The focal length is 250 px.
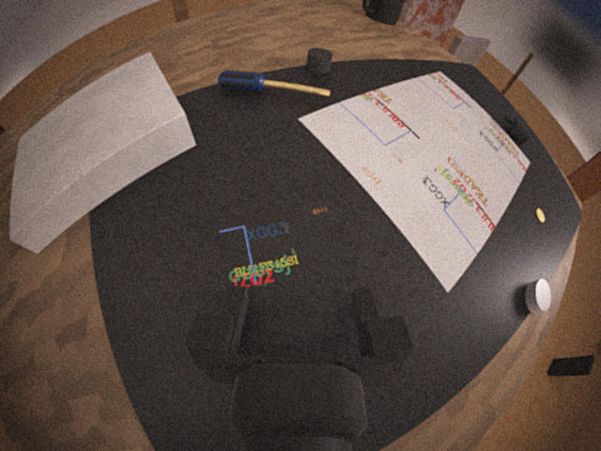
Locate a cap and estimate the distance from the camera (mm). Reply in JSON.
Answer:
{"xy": [538, 296], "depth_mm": 167}

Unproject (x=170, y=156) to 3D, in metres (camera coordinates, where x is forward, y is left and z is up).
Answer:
(0.198, 0.116, 0.062)

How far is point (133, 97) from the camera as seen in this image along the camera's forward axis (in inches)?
6.99

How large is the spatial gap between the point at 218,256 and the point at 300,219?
0.067 meters

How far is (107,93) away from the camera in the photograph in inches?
7.08

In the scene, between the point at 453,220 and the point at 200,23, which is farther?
the point at 200,23

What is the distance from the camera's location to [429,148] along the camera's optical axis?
23.8 centimetres

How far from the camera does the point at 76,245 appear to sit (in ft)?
0.531

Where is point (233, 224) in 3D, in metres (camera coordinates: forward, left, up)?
(0.183, 0.050, 0.001)

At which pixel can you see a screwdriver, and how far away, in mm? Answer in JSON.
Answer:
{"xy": [259, 83], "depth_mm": 229}

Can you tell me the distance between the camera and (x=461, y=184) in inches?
8.83

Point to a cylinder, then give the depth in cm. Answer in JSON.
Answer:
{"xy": [318, 60], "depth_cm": 25.2}

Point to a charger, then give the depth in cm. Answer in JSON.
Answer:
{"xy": [517, 131], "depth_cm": 26.9}

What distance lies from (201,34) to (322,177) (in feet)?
1.115

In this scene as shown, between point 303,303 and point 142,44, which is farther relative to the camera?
point 142,44

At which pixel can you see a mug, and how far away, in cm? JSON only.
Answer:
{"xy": [383, 10], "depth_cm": 35.7}

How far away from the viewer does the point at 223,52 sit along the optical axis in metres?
0.280

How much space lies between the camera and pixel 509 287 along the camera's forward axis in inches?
7.27

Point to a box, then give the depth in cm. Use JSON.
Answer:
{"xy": [94, 149], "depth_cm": 15.2}

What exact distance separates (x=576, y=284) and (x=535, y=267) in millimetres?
2264

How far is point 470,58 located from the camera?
5.513ft

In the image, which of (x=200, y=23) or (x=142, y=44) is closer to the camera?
(x=142, y=44)

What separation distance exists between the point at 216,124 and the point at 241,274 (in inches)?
5.83
